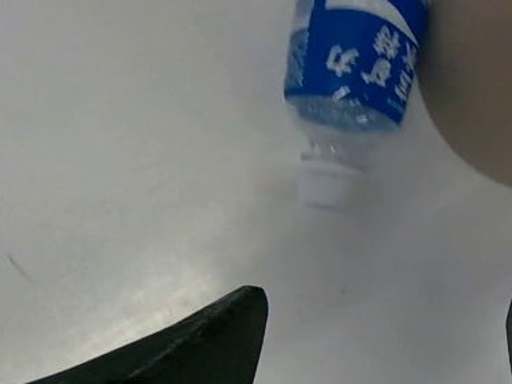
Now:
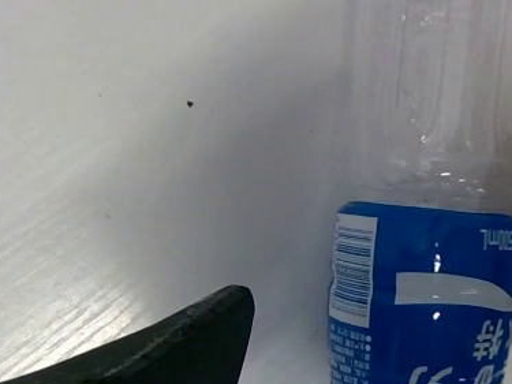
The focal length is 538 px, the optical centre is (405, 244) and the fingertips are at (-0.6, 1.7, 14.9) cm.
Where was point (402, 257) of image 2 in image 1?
out of view
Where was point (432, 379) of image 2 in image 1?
[343, 54]
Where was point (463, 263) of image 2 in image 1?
out of view
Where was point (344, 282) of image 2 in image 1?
[298, 3]
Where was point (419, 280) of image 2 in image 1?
out of view
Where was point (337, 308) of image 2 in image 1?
[296, 23]
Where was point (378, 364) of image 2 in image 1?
[311, 50]
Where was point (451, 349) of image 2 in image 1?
[358, 38]
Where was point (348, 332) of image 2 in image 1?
[298, 35]
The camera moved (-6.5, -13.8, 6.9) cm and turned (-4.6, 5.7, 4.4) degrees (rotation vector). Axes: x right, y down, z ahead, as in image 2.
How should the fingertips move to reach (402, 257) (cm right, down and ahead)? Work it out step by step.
In image 1: out of view, so can't triangulate
Depth by eye: about 15.7 cm
Right of the camera = (x - centre x) * depth / focal length = (402 - 405) * 15.7 / 538 = -0.1 cm
Down from the camera = (y - centre y) * depth / focal length = (257 - 244) * 15.7 / 538 = 0.4 cm
From the fingertips = (right, down, depth) - fingertips = (-0.1, 0.4, 15.7) - (-0.6, 1.7, 14.9) = (0.5, -1.3, 0.8) cm
Between the fingers? maybe
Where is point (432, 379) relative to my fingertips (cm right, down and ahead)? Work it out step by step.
In image 1: (343, 54)
Lens distortion: small
Without the rotation = (343, 54) rotated by (4.6, -5.7, -4.4) degrees = (268, 8)
Shift in y = 8 - 379 = -371 px
Pixels from centre = 8 - 244 = -236 px
Depth = (focal length * move down - pixels from centre * move ahead) / shift = (538 * (-13.8) - (-236) * 6.9) / (-371) = (-7424.4 - (-1628.4)) / (-371) = -5796 / (-371) = 15.6 cm
Right of the camera = (x - centre x) * depth / focal length = (432 - 405) * 15.6 / 538 = 0.8 cm
Down from the camera = (y - centre y) * depth / focal length = (379 - 244) * 15.6 / 538 = 3.9 cm
From the fingertips = (right, down, depth) - fingertips = (0.8, 3.9, 15.6) - (-0.6, 1.7, 14.9) = (1.4, 2.2, 0.7) cm
Between the fingers? no
